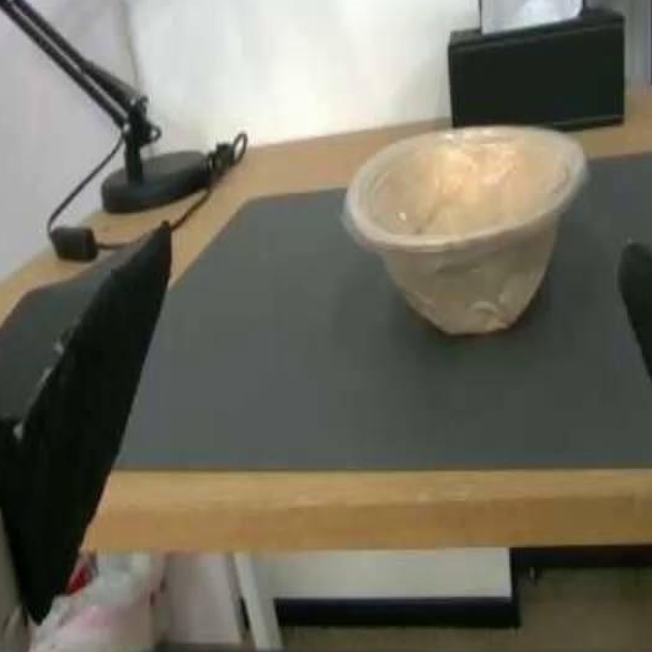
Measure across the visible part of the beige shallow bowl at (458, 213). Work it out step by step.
Actual size: about 13.3 cm
Edge pixels: (359, 171), (551, 253)
Size in the image = sqrt((551 - 359)^2 + (253 - 171)^2) = 209 px
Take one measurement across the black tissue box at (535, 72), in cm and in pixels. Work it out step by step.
Actual size: about 19.5 cm
Edge pixels: (449, 78), (624, 66)
Size in the image = sqrt((624 - 449)^2 + (78 - 66)^2) = 175 px
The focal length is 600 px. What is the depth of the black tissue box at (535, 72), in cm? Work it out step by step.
Distance from the camera = focal length * actual size / size in the image = 600 * 19.5 / 175 = 66.9 cm
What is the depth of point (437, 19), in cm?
84.7
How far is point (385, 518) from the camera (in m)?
0.288
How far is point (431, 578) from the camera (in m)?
1.155
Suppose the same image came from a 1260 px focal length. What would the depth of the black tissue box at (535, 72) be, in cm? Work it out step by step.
Distance from the camera = focal length * actual size / size in the image = 1260 * 19.5 / 175 = 140.4 cm
